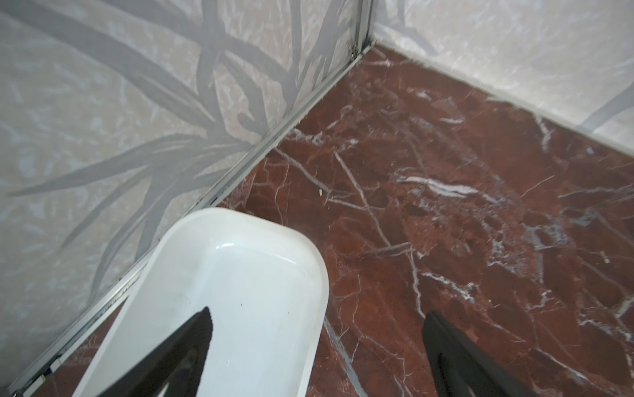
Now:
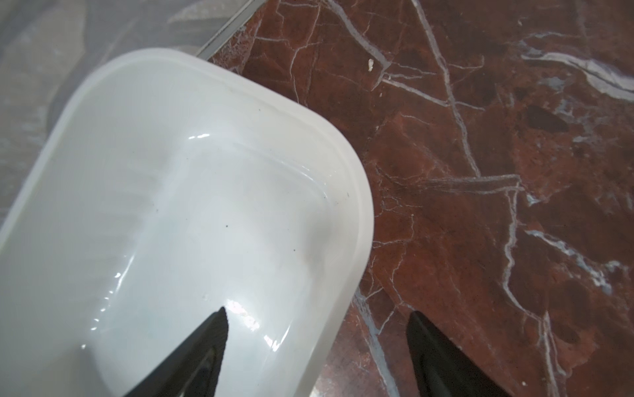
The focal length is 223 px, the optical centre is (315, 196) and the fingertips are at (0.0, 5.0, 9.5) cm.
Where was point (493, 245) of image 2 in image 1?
[407, 286]
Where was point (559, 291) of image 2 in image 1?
[448, 307]
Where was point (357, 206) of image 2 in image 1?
[319, 272]
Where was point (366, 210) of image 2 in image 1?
[324, 277]
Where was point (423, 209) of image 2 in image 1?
[363, 271]
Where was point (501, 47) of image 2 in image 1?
[386, 176]
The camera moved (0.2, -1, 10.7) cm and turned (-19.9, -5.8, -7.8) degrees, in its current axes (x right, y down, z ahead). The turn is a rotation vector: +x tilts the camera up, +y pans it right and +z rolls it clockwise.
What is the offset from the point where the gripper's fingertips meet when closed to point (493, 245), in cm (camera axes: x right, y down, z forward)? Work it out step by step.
Match in image 1: (407, 286)
Lens distortion: small
Without the rotation = (407, 286) rotated by (19.9, 5.8, 7.8) degrees = (418, 219)
Disparity in x = 418 − 493 = -75 px
Pixels from centre = 418 − 315 = 103 px
Depth = (focal length × move right − pixels from centre × move ahead) ÷ disparity = (223 × 0.2 − 103 × 10.7) ÷ (-75) = (44.6 − 1102.1) ÷ (-75) = -1057.5 ÷ (-75) = 14.1 cm
Right of the camera ≈ 11.3 cm
Down from the camera ≈ 2.9 cm
From the fingertips = (right, down, depth) − fingertips = (11.3, 2.9, 14.1) − (0.0, 5.0, 9.5) = (11.3, -2.1, 4.6) cm
Between the fingers? no
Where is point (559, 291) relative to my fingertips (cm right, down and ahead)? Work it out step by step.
Match in image 1: (448, 307)
Lens distortion: small
Without the rotation = (448, 307) rotated by (19.9, 5.8, 7.8) degrees = (452, 242)
Disparity in x = 452 − 559 = -107 px
Pixels from centre = 452 − 315 = 137 px
Depth = (focal length × move right − pixels from centre × move ahead) ÷ disparity = (223 × 0.2 − 137 × 10.7) ÷ (-107) = (44.6 − 1465.9) ÷ (-107) = -1421.3 ÷ (-107) = 13.3 cm
Right of the camera ≈ 14.7 cm
Down from the camera ≈ 5.3 cm
From the fingertips = (right, down, depth) − fingertips = (14.7, 5.3, 13.3) − (0.0, 5.0, 9.5) = (14.7, 0.3, 3.8) cm
Between the fingers? no
